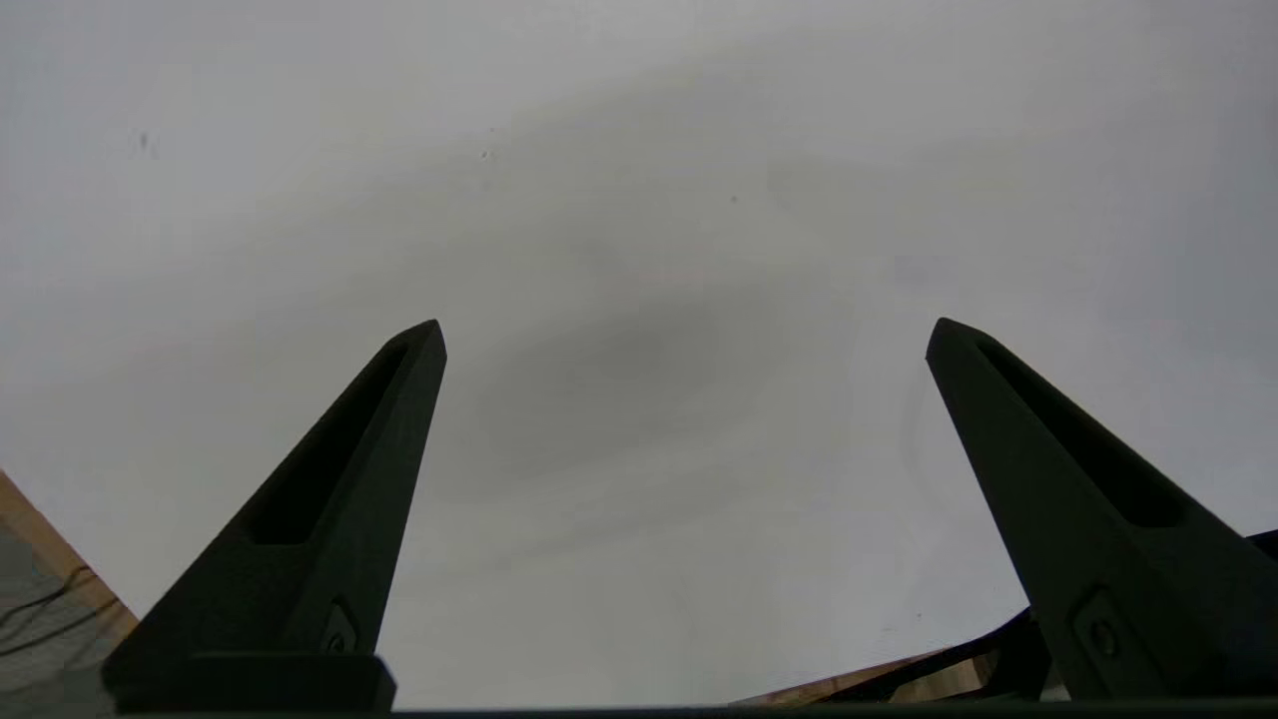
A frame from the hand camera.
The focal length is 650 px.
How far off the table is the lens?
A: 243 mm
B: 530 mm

A: 243 mm

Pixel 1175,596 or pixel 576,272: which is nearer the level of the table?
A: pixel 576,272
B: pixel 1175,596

A: pixel 576,272

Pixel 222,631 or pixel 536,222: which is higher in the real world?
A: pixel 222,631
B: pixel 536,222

A: pixel 222,631

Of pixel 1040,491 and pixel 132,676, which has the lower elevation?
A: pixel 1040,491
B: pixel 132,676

A: pixel 1040,491

